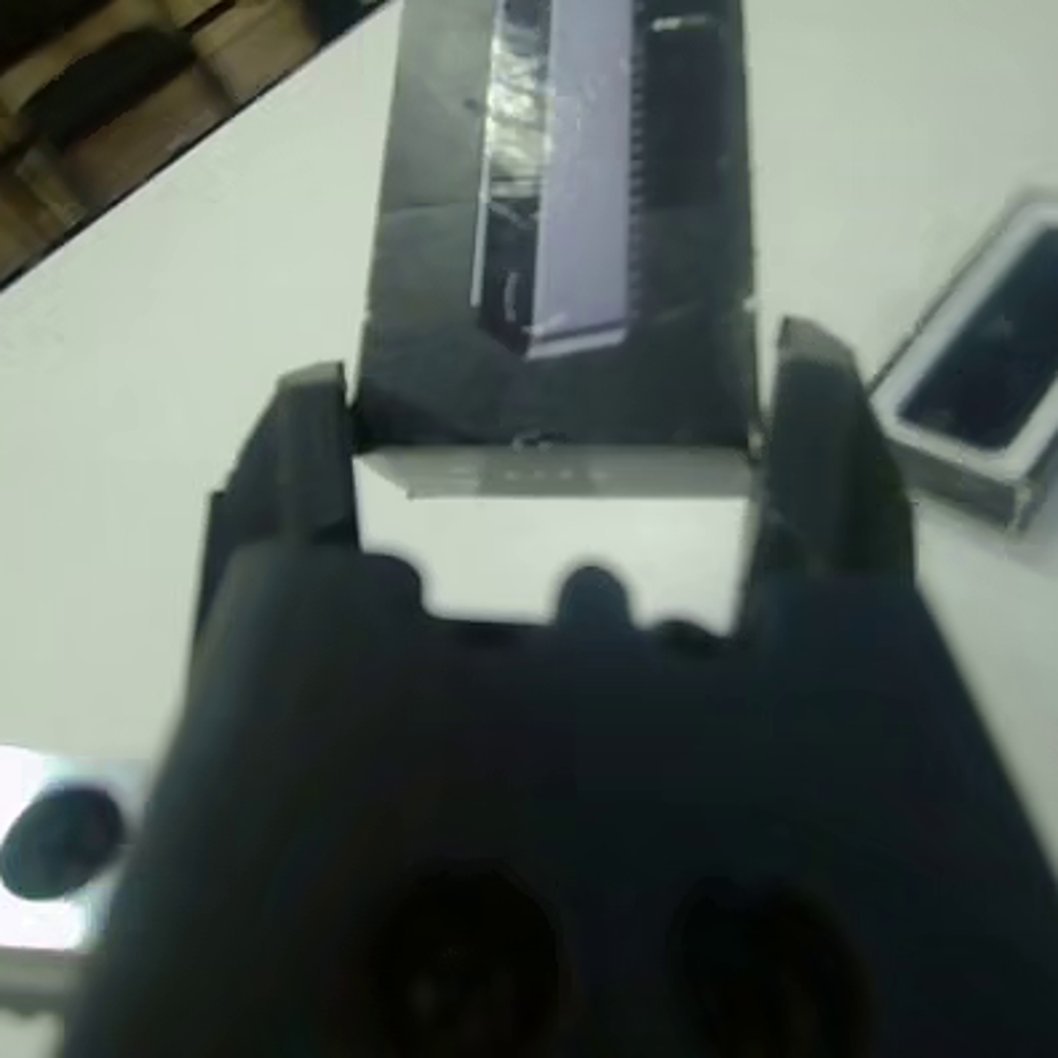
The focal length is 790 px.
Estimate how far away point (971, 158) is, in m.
0.29
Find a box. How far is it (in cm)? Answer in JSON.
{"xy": [562, 321], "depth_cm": 10.4}
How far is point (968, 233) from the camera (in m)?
0.27
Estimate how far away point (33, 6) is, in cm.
214.6
